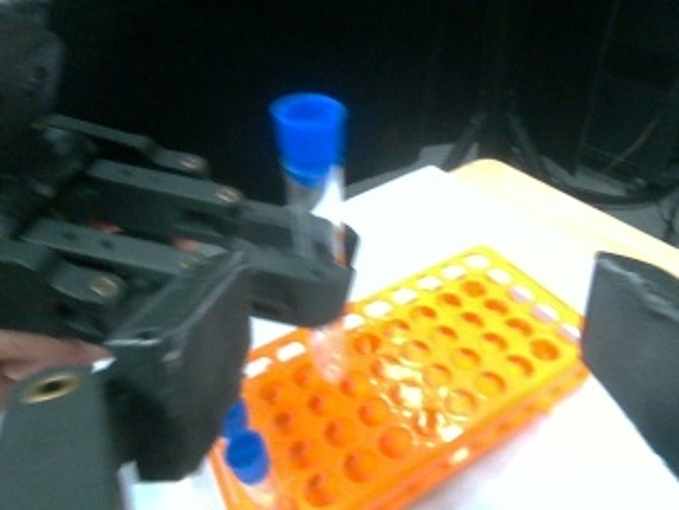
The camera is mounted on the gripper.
the depth at the spot at (523,364) in cm?
27.9 centimetres.
please estimate depth for the spot at (639,47)
Report lengths in cm.
114.0 centimetres.
Does the orange rack @ (421,392) lie beyond 11 centimetres of the camera? Write 1 for yes and 0 for no.
1
Along the viewing direction, how far away is the spot at (548,200) in cm?
51.3 centimetres.
Let me know how far beyond the spot at (346,406) the spot at (374,232) sits along the viewing direction. Report lengths in cm.
20.9 centimetres.
Give me the depth of the spot at (251,215). Report lengths in cm.
15.2 centimetres.
How far from the camera would you say the spot at (573,207) is in cm?
49.8 centimetres.
Based on this photo, what's the distance between the spot at (573,207) and the orange rack @ (421,392) in cm?
34.0 centimetres.
